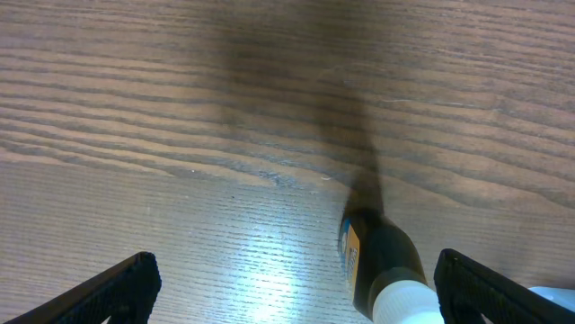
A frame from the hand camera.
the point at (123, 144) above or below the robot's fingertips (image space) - above
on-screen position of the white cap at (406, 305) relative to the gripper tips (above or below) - below
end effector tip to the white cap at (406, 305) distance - 5.0 cm
